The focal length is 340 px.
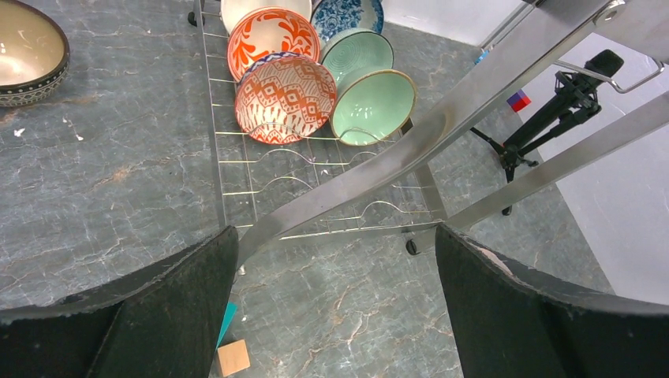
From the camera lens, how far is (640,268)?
2.187ft

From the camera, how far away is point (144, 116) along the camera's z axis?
398 mm

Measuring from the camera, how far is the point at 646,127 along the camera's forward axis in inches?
9.88

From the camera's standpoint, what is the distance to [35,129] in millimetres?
340

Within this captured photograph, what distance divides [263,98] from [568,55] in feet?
2.418

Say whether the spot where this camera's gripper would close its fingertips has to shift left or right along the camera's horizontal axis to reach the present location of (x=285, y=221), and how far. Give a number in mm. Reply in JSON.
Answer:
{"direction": "left", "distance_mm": 36}

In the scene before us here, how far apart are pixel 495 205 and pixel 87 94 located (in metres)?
0.468

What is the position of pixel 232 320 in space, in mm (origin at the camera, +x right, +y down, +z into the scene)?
(-109, 133, 344)

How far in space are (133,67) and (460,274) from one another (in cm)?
46.1

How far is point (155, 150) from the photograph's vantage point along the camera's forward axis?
0.386m

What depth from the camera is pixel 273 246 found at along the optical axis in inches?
15.67

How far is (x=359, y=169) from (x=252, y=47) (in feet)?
0.965

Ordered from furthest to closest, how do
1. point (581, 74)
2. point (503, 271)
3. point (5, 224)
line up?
point (581, 74)
point (5, 224)
point (503, 271)

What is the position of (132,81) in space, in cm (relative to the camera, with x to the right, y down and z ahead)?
(-25.1, -13.2, 41.0)

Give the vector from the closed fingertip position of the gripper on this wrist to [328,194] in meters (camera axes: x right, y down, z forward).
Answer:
(-0.005, -0.015, 0.072)

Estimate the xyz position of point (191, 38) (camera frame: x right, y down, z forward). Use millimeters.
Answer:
(-210, -216, 480)

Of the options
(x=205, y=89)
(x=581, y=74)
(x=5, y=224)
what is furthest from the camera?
(x=581, y=74)

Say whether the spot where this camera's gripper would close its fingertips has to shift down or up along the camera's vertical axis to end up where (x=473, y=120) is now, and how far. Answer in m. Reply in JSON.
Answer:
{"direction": "up", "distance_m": 0.051}

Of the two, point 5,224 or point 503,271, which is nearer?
point 503,271

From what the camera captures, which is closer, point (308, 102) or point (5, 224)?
point (5, 224)

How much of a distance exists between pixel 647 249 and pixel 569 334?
82.4cm

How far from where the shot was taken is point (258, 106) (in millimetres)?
416

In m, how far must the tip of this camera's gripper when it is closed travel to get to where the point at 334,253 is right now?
0.289

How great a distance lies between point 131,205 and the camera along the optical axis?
1.143 ft

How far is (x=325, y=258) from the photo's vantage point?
42.2 centimetres

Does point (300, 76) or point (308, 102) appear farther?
point (308, 102)

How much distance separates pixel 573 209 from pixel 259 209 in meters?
0.716
